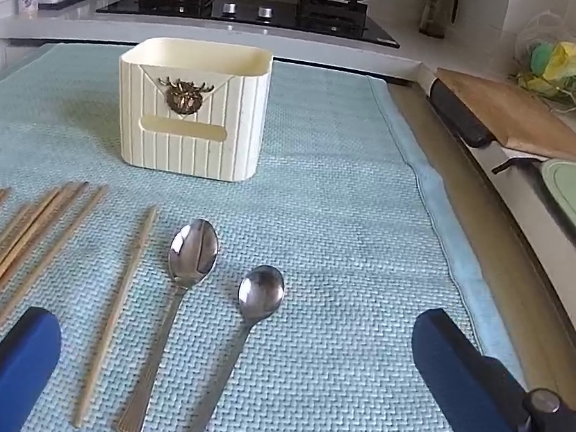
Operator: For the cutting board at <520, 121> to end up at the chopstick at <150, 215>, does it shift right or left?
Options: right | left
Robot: left
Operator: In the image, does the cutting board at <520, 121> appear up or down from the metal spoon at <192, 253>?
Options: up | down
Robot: up
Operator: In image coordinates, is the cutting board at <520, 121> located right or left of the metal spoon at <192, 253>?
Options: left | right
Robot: right
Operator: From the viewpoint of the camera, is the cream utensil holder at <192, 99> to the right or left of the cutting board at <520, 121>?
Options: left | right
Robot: left
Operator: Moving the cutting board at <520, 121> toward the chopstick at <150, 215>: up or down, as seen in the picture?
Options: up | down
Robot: down
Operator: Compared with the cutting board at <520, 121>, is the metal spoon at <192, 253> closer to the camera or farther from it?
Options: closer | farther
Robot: closer
